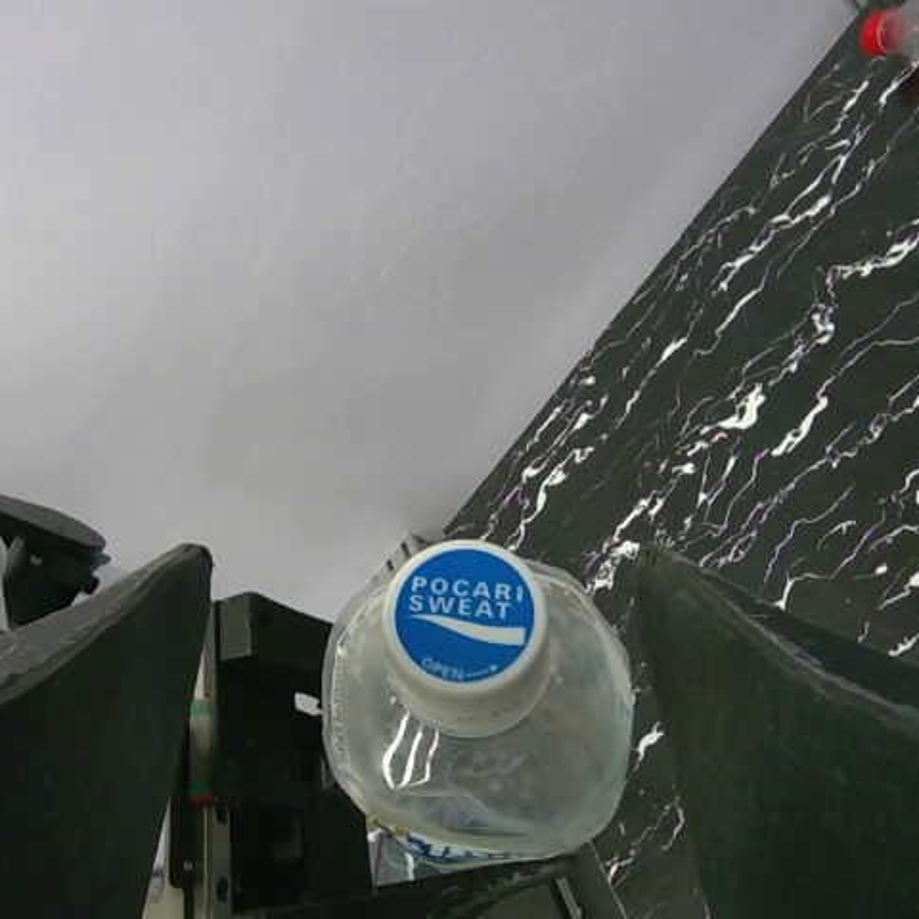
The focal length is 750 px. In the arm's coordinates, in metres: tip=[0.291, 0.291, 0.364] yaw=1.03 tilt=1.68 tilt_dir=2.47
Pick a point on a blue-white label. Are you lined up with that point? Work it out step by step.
Blue-white label: pixel (462, 613)
Going straight down, the gripper lands: right of the picture
Offset right in the picture: about 0.009 m (as if seen from straight overhead; perspective puts the point's pixel left of the landing spot)
Offset up in the picture: about -0.018 m
Picture right, in the arm's axes = (cos(yaw), sin(yaw)) = (cos(1.03), sin(1.03)) = (0.515, 0.857)
Picture up, in the arm's axes = (-sin(yaw), cos(yaw)) = (-0.857, 0.515)
Move = offset right * picture right + offset up * picture up = 0.009 * (0.515, 0.857) + (-0.018) * (-0.857, 0.515) = (0.020, -0.002) m
New position = tip + move = (0.291, 0.291) + (0.020, -0.002) = (0.311, 0.289) m
Length of the move = sqrt(0.020^2 + (-0.002)^2) = 0.02010 m
Lined up (within 0.02 m)? 0.02010 >= 0.02, so no
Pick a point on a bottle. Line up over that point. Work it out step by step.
Bottle: pixel (475, 697)
Going straight down, the gripper lands: right of the picture
Offset right in the picture: about 0.004 m
Offset up in the picture: about -0.029 m
Picture right, in the arm's axes = (cos(yaw), sin(yaw)) = (cos(1.03), sin(1.03)) = (0.515, 0.857)
Picture up, in the arm's axes = (-sin(yaw), cos(yaw)) = (-0.857, 0.515)
Move = offset right * picture right + offset up * picture up = 0.004 * (0.515, 0.857) + (-0.029) * (-0.857, 0.515) = (0.027, -0.012) m
New position = tip + move = (0.291, 0.291) + (0.027, -0.012) = (0.318, 0.279) m
Length of the move = sqrt(0.027^2 + (-0.012)^2) = 0.030 m
Already lined up (within 0.02 m)? 0.030 >= 0.02, so no
